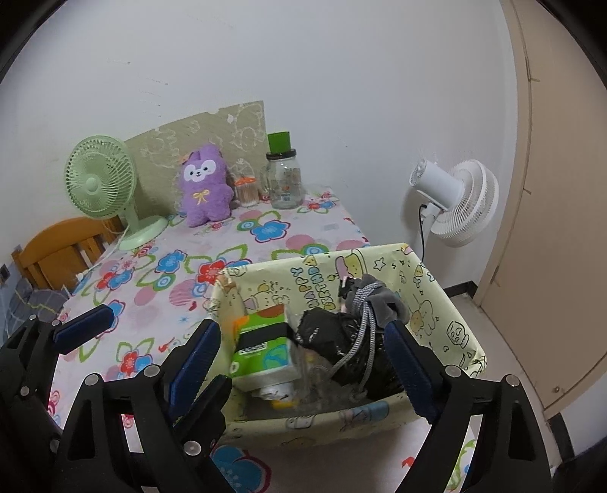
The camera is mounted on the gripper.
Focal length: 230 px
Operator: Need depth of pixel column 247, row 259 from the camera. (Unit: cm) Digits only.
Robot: 40.6
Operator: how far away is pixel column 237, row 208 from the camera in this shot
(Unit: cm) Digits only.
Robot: 61.1
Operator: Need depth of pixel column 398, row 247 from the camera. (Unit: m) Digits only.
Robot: 0.228
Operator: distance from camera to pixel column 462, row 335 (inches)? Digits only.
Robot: 5.3
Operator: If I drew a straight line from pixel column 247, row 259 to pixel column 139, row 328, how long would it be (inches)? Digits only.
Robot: 8.8
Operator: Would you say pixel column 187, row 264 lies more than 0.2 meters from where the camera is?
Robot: Yes.
